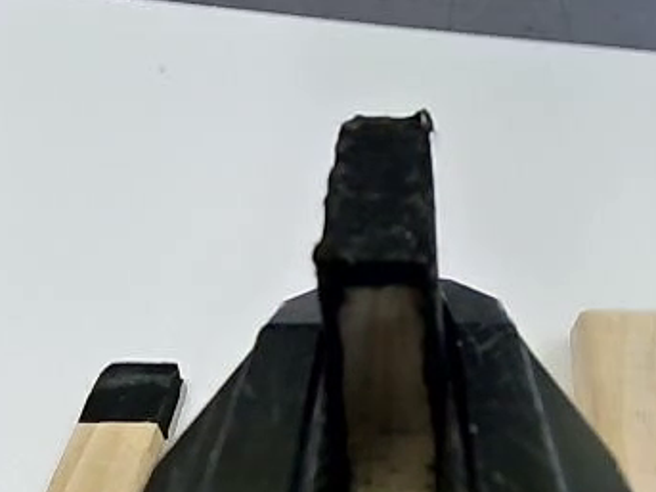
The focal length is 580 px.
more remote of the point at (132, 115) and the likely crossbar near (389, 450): the point at (132, 115)
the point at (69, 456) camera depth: 184 mm
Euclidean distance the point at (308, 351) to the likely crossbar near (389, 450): 16 mm
